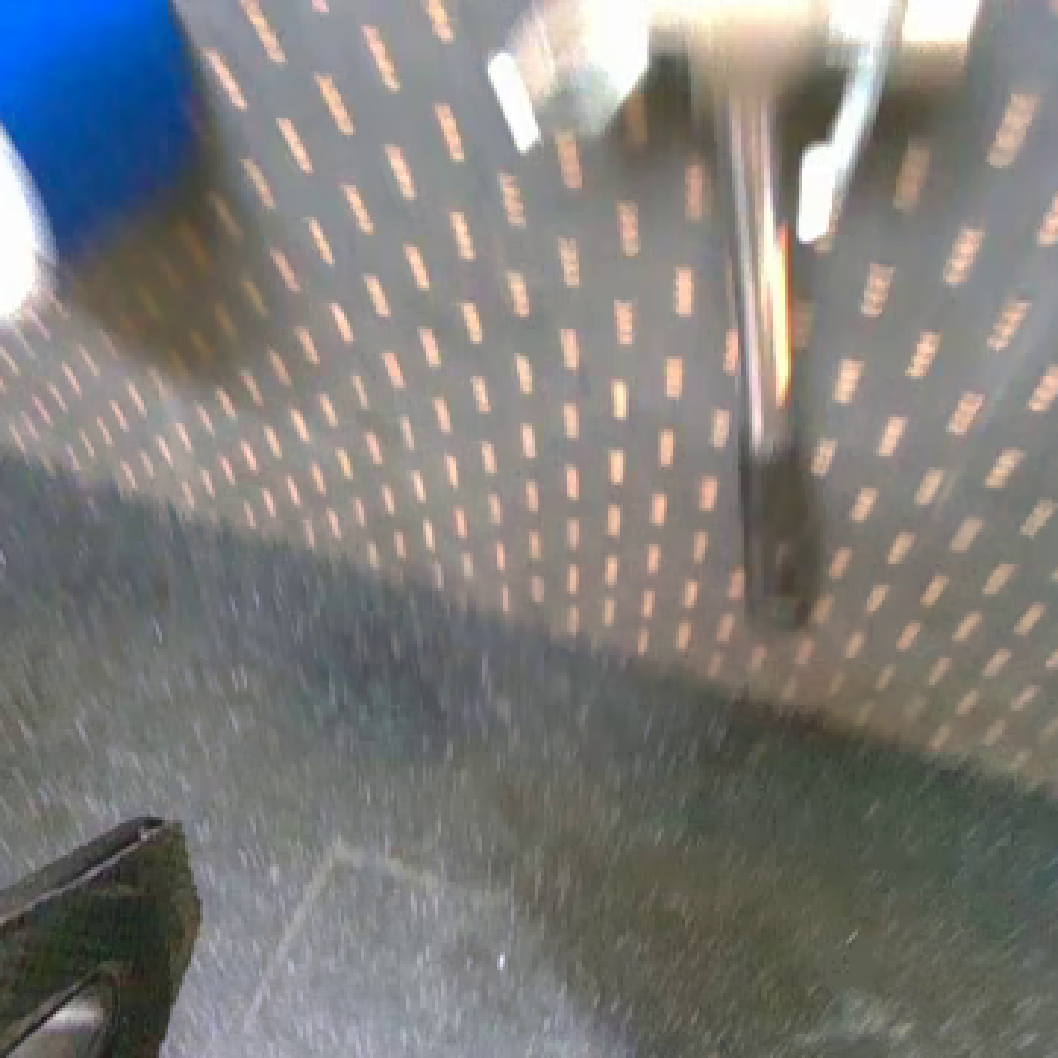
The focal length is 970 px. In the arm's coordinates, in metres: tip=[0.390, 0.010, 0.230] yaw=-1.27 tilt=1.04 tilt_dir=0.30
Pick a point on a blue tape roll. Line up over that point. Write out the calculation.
Blue tape roll: pixel (92, 107)
Spot straight below the gripper: (623, 1021)
Offset right in the image ~ -0.108 m
Offset up in the image ~ 0.136 m
Image right, in the arm's axes = (cos(yaw), sin(yaw)) = (cos(-1.27), sin(-1.27)) = (0.296, -0.955)
Image up, in the arm's axes = (-sin(yaw), cos(yaw)) = (0.955, 0.296)
Move = offset right * image right + offset up * image up = -0.108 * (0.296, -0.955) + 0.136 * (0.955, 0.296) = (0.098, 0.143) m
New position = tip + move = (0.390, 0.010) + (0.098, 0.143) = (0.488, 0.153) m
Length of the move = sqrt(0.098**2 + 0.143**2) = 0.173 m
Lined up already (within 0.02 m)? 0.173 >= 0.02, so no
